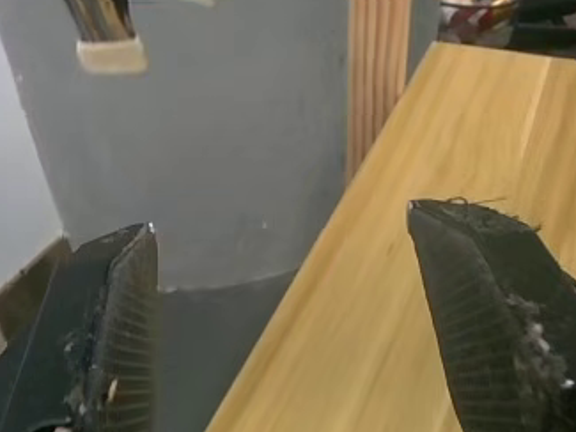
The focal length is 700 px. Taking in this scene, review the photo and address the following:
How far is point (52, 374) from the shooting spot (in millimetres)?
66

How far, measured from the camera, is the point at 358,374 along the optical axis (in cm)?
35.1

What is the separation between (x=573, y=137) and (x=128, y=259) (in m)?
0.46

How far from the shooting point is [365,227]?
42.6cm

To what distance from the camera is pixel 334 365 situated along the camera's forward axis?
35.5 cm

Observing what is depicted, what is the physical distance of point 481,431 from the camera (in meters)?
0.08

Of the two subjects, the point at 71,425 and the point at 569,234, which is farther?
the point at 569,234

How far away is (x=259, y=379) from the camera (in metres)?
0.35

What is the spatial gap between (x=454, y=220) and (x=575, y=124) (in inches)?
17.54

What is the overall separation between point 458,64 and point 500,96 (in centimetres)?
5.5

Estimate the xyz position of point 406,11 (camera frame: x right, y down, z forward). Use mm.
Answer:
(85, -148, 504)

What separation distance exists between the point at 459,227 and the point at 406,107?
1.465 ft

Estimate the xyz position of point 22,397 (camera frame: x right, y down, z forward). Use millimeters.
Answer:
(-25, 17, 65)

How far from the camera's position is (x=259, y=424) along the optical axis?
335 millimetres

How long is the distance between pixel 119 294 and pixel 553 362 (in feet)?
0.15

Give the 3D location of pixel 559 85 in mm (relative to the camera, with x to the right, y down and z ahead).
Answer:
(204, -99, 535)

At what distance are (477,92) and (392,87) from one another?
0.06 meters

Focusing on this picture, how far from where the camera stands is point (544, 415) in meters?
0.07

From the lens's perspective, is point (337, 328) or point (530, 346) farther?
point (337, 328)

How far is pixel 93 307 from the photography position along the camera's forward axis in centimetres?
7.4

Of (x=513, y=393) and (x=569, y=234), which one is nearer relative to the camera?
(x=513, y=393)
